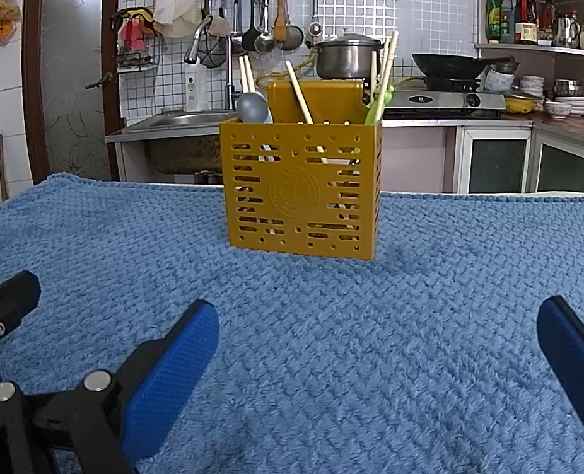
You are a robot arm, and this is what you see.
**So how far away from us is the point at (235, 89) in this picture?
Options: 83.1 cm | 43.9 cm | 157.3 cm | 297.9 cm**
157.3 cm

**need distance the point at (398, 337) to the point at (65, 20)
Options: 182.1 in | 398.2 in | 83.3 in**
83.3 in

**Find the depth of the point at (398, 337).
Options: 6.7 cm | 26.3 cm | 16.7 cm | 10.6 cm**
26.3 cm

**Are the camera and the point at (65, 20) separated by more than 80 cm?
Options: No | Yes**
Yes

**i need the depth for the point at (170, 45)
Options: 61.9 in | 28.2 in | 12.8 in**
61.9 in

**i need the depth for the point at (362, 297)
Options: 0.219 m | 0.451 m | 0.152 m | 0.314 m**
0.314 m

